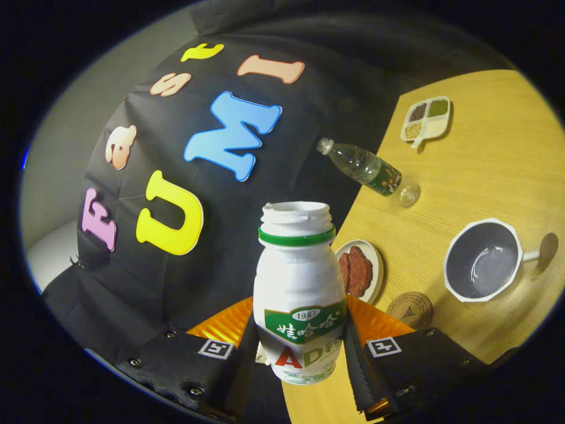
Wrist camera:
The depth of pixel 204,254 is 67.5 cm.
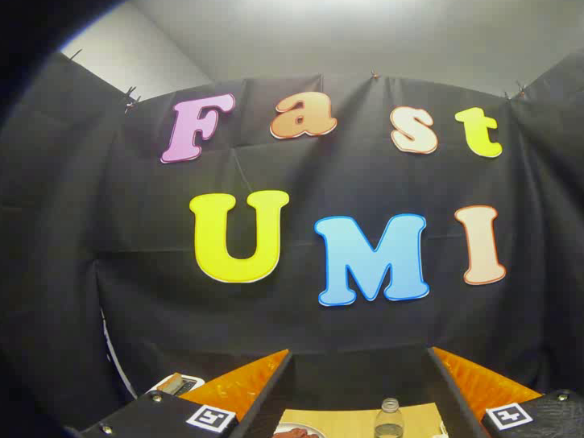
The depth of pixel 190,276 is 77.9 cm.
